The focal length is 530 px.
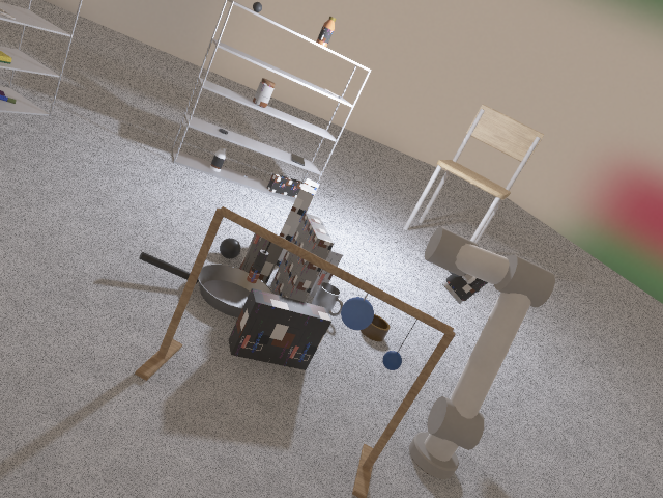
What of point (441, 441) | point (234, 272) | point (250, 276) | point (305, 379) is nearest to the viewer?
point (250, 276)

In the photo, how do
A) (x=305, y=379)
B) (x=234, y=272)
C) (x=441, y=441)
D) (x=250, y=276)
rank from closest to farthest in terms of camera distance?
1. (x=250, y=276)
2. (x=441, y=441)
3. (x=305, y=379)
4. (x=234, y=272)

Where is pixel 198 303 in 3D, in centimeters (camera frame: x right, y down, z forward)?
(-37.0, 15.1, 147.9)

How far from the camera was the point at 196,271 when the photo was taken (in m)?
1.11

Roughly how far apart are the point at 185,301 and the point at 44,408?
32.4cm

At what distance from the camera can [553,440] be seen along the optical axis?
169.8 centimetres

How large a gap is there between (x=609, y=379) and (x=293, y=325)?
183.9 centimetres

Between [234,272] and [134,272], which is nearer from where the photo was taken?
[134,272]

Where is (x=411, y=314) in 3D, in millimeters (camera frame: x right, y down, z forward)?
(157, 129, 1043)

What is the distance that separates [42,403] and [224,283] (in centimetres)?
72.4

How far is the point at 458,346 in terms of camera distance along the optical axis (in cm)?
202.8

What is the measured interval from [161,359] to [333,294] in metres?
0.66

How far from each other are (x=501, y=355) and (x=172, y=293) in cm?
87.5

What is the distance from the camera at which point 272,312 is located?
1.31 m

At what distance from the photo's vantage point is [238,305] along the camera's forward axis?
5.113 feet

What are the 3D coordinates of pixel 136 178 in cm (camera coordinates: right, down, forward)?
(-75.9, -27.2, 206.8)

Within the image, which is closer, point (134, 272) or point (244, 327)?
point (244, 327)

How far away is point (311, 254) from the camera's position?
1.05 metres

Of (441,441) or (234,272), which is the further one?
(234,272)

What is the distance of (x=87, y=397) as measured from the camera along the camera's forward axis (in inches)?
39.90

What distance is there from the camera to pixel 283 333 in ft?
4.42

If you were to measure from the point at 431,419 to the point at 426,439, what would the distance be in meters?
0.06

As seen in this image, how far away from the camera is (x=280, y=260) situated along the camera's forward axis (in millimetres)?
1933
